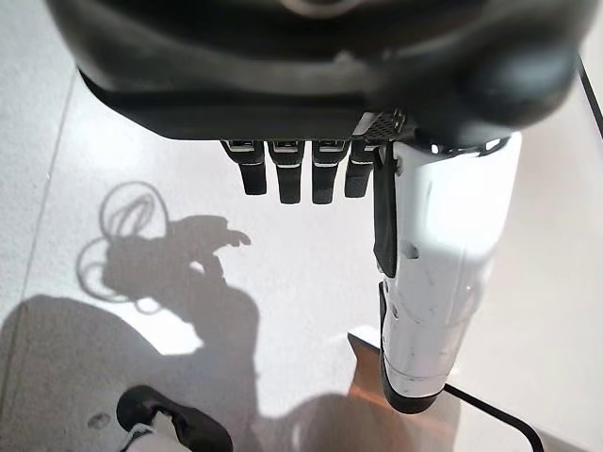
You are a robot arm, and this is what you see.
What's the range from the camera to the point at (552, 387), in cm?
88.1
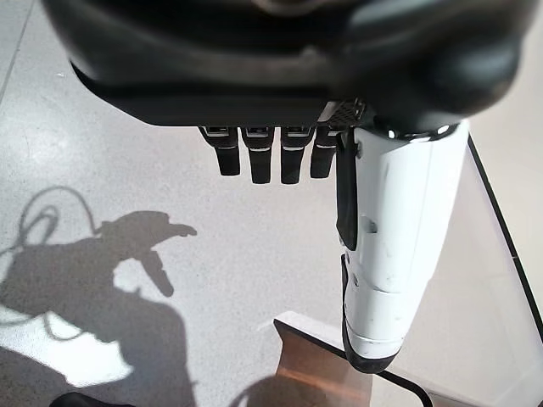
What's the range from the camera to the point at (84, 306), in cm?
44.1
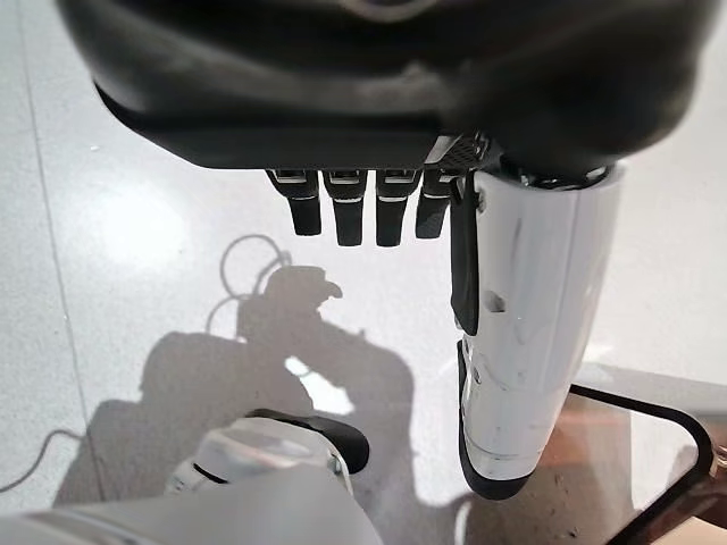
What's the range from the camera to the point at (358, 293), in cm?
62.8
